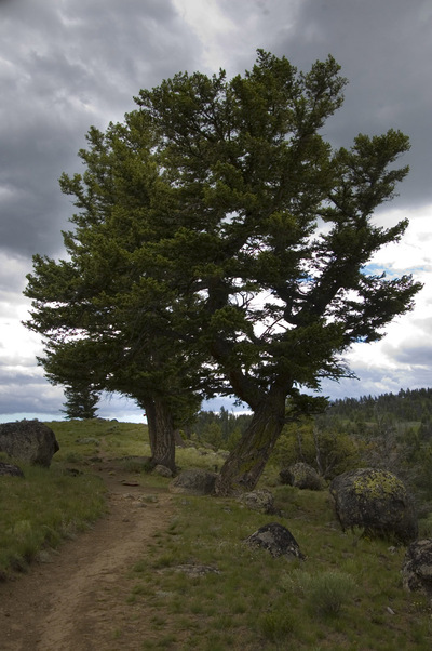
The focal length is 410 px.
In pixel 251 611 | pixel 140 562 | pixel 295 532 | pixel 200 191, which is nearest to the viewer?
pixel 251 611

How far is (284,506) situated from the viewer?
17.9 m

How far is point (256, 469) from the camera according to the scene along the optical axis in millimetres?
17203

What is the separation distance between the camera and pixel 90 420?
51125 mm

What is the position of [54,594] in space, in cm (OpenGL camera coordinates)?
(-284, -472, -718)

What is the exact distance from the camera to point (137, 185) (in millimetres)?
17438

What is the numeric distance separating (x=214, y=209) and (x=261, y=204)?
191 cm

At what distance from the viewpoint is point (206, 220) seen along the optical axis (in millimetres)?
17391

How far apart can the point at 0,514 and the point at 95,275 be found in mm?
9584

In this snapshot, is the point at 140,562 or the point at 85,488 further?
the point at 85,488

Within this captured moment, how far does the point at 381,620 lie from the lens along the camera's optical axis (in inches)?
264

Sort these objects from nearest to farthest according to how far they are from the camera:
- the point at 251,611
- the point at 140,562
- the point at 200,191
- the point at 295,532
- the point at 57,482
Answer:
the point at 251,611 → the point at 140,562 → the point at 295,532 → the point at 57,482 → the point at 200,191

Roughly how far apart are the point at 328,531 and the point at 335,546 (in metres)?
2.16

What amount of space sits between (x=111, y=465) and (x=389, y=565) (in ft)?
61.8

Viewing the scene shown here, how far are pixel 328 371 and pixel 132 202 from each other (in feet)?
37.2

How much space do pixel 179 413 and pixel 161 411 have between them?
1163 millimetres

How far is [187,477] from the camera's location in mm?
18328

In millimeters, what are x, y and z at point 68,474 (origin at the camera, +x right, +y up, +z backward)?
(-6220, -6266, -17250)

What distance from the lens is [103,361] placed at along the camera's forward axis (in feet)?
56.4

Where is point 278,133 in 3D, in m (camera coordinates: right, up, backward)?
(2.64, 8.14, -17.36)

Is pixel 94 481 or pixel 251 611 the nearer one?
pixel 251 611

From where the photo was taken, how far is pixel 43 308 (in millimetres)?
18609
